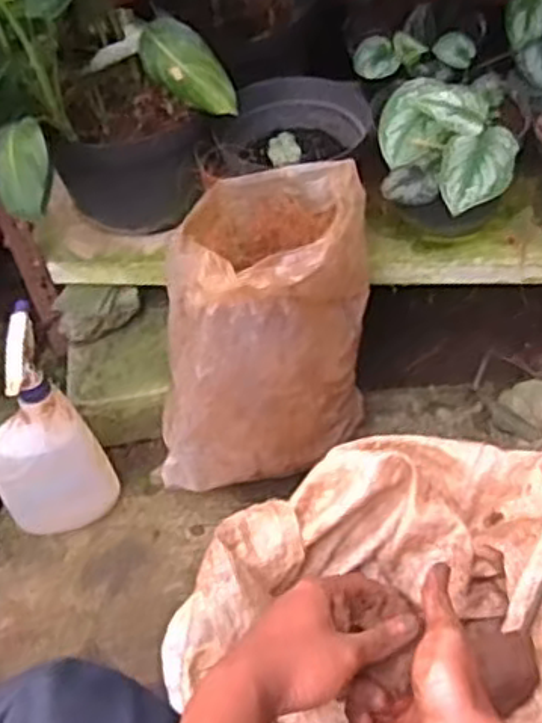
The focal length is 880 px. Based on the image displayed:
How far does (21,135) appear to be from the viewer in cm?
81.5

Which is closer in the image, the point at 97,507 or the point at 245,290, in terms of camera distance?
the point at 245,290

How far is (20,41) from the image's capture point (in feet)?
2.768

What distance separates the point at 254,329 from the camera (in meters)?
0.820

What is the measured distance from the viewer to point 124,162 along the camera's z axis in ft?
3.681

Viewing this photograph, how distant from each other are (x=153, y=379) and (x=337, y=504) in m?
0.311

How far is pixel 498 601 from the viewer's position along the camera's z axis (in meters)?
0.793

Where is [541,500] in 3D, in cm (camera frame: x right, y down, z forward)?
(26.5, 13.6, 84.0)

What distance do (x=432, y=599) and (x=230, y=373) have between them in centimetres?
31.8

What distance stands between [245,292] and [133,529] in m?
0.348

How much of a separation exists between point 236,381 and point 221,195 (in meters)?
0.195

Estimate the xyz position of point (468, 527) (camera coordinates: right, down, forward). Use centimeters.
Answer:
(19.8, 16.5, 86.1)

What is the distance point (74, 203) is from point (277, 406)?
394 millimetres

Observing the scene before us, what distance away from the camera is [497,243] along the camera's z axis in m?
0.987

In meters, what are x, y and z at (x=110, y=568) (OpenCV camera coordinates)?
(-0.169, 0.223, 0.972)

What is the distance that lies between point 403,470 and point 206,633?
9.15 inches

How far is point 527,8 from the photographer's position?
0.940m

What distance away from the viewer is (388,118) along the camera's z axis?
0.854m

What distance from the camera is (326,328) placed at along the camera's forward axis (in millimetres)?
862
